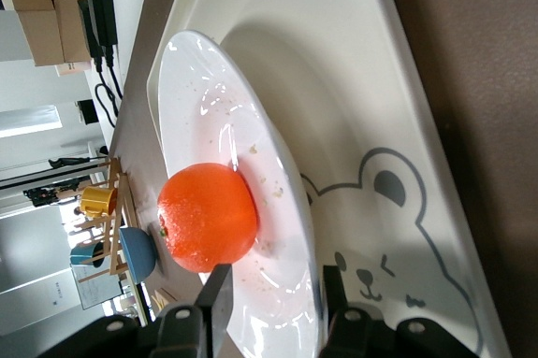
**How much should the hand move in the plane at right angles to the fingers to point right at the plate seen at 215,121? I need it in inches. Format: JSON Use signs: + is right and up.**
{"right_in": -1.9, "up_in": 2.9}

**How much should the hand move in the plane at right angles to the fingers to point right at the orange? I need it in inches. Format: JSON Count right and up as positive.**
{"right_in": -1.8, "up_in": 0.7}

**How far off is the plate seen at 215,121 from whoever took this picture? I need it in inches. Format: JSON**
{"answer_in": 9.8}

**Along the gripper's forward direction, how far do the fingertips have left to the orange? I need it in inches. Format: JSON**
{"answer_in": 2.4}

